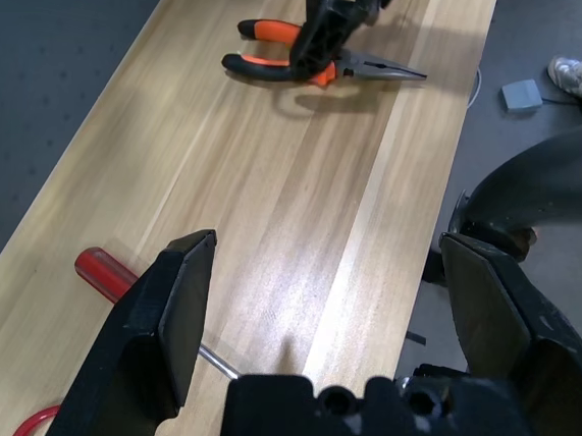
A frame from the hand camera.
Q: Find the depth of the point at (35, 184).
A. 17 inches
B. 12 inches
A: B. 12 inches
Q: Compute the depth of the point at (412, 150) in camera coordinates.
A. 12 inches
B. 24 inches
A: A. 12 inches
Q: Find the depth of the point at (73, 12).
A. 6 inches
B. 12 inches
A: B. 12 inches
